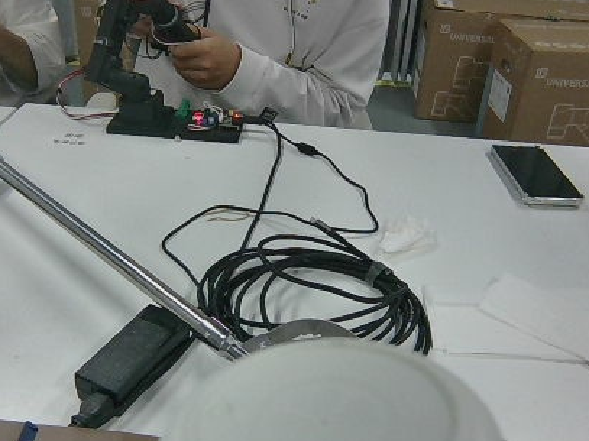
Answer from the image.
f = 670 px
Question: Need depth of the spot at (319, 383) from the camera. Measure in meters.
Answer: Roughly 0.122 m

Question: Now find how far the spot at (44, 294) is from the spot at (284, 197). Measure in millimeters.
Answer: Roughly 322 mm

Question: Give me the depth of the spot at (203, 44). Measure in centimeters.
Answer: Roughly 112.9 cm

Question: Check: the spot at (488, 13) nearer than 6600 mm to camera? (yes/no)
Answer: Yes

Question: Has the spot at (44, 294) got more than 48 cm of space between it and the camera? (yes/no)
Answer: Yes

